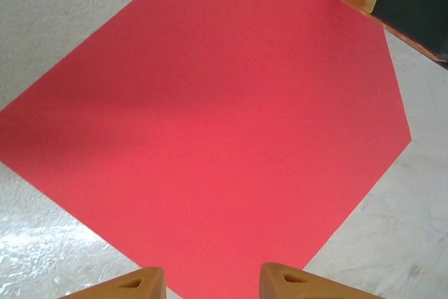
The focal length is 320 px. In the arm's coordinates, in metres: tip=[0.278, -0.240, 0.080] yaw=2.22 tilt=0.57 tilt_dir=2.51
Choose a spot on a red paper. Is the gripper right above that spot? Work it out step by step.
Red paper: at (214, 130)
Spot straight below the gripper: (136, 201)
Offset right in the picture ≈ 0.040 m
Offset up in the picture ≈ 0.028 m
Picture right, in the arm's axes = (cos(yaw), sin(yaw)) = (cos(2.22), sin(2.22)) = (-0.605, 0.797)
Picture up, in the arm's axes = (-sin(yaw), cos(yaw)) = (-0.797, -0.605)
Move = offset right · picture right + offset up · picture up = 0.040 · (-0.605, 0.797) + 0.028 · (-0.797, -0.605) = (-0.047, 0.015) m
Goal = tip + move = (0.278, -0.240) + (-0.047, 0.015) = (0.231, -0.225) m
Length of the move = √((-0.047)² + 0.015²) = 0.049 m
Lined up (within 0.02 m)? 0.049 ≥ 0.02, so no
